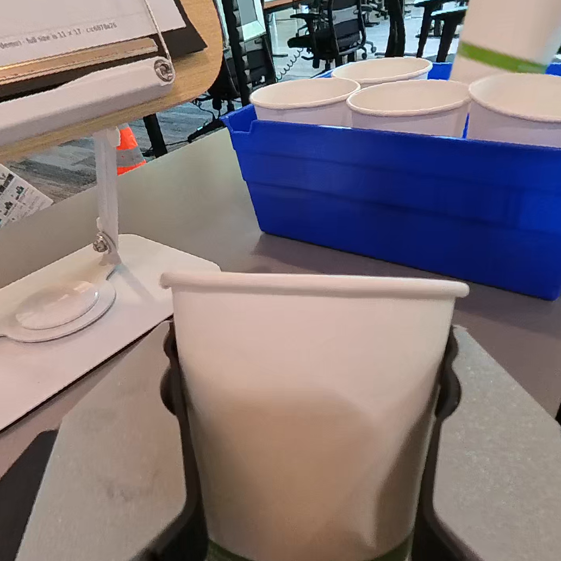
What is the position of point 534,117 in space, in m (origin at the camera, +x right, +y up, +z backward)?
(0.144, 0.086, -0.258)

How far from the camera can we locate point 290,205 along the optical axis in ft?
1.305

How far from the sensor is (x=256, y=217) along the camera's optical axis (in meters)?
0.435

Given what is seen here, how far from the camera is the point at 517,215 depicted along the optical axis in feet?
0.907

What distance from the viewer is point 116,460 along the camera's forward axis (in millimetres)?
79

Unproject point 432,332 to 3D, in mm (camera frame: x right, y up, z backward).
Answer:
(36, -13, -98)

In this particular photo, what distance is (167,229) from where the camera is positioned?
1.575 feet

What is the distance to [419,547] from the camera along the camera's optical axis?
66 mm

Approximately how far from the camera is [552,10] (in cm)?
31.7

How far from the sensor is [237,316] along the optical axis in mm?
95

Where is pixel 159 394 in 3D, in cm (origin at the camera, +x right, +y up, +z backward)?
(-2.6, -2.7, -9.6)

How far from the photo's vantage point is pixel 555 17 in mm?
319
